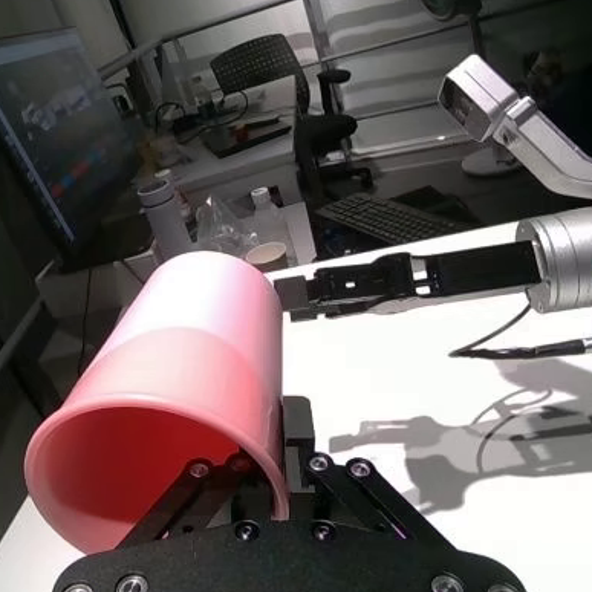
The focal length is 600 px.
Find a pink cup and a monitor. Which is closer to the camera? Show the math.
Pink cup: at (181, 387), depth: about 13.9 cm
Monitor: at (42, 101), depth: about 108.8 cm
Comparison: 13.9 < 108.8
Closer: pink cup
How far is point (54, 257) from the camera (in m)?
1.335
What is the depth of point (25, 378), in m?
1.439
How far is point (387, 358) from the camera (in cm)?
54.5
